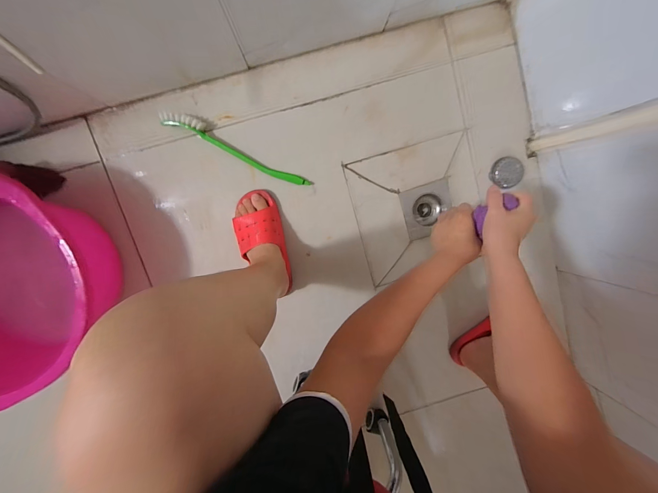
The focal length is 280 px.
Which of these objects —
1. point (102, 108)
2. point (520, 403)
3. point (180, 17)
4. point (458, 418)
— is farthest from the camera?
point (458, 418)

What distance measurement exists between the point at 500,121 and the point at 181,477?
2.698 feet

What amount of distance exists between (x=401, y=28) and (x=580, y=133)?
443mm

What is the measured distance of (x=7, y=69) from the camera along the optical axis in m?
0.432

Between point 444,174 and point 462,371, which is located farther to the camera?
point 462,371

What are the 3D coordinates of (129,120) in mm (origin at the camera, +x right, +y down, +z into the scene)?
(-432, -273, 611)

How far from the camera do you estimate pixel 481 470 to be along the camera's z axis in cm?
73.1

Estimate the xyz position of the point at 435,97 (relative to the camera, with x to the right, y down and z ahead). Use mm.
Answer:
(249, -350, 660)

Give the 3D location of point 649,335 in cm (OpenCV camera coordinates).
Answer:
(60.8, 16.9, 53.4)

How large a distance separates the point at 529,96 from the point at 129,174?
950 millimetres

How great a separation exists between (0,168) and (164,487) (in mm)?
628

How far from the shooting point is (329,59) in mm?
627

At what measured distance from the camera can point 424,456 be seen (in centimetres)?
79.1

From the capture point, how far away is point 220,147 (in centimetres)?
61.3

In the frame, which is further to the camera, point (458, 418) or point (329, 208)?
point (458, 418)

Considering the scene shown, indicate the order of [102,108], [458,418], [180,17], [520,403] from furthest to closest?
[458,418]
[102,108]
[180,17]
[520,403]

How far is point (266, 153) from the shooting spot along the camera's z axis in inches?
25.55

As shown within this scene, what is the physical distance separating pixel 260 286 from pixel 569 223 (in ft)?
2.358

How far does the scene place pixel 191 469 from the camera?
17.8cm

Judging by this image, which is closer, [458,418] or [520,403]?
[520,403]

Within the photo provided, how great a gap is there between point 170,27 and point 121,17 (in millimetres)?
74

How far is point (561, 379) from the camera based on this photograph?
313mm

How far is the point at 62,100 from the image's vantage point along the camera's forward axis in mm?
542
